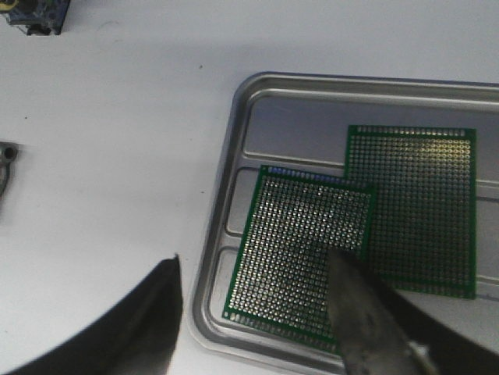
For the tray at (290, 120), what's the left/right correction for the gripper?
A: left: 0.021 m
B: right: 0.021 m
B
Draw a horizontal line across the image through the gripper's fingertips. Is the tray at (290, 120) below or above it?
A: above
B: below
A
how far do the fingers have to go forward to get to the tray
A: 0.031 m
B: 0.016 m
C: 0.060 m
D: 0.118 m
D
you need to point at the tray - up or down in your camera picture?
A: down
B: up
B
